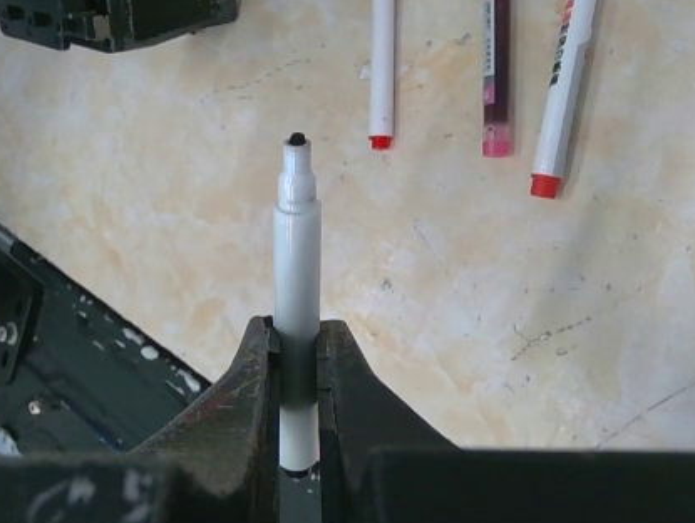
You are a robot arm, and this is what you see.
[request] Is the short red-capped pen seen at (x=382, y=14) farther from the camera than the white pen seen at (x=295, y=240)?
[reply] Yep.
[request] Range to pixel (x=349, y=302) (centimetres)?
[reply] 28.2 cm.
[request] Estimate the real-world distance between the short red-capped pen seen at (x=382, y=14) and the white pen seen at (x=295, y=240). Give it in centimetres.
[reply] 17.3 cm.
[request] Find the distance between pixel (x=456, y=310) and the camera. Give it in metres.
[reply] 0.256 m.
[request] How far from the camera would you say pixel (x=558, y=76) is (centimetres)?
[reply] 22.5 cm.
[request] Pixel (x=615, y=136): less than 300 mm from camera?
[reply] Yep.
